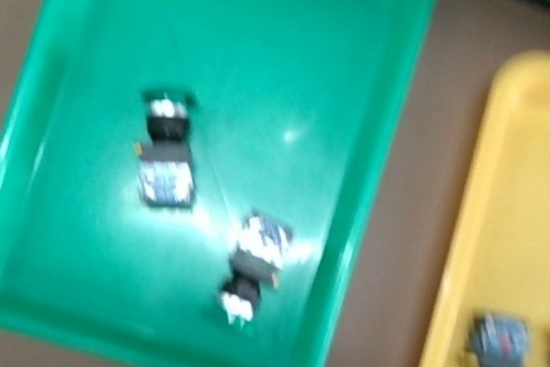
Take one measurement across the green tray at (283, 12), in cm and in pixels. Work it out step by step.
Actual size ≈ 25.1 cm
Edges: (20, 77), (376, 186)
Apparent size = √((376 - 20)² + (186 - 77)²) = 372 px
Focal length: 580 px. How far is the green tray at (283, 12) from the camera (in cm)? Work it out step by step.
Depth = focal length × actual size / apparent size = 580 × 25.1 / 372 = 39.1 cm
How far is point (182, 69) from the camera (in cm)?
41.5
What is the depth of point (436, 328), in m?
0.405
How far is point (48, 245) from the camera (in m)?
0.407
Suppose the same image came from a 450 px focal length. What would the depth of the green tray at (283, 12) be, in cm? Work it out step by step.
Depth = focal length × actual size / apparent size = 450 × 25.1 / 372 = 30.4 cm
